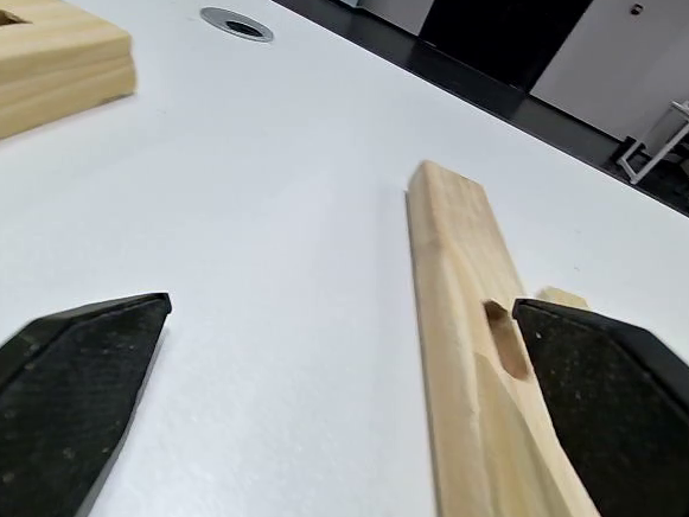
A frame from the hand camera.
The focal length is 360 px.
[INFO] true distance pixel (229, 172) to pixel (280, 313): 3.0 inches.
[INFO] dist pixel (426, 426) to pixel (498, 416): 0.9 inches.
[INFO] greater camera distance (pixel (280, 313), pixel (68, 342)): Pixel (280, 313).
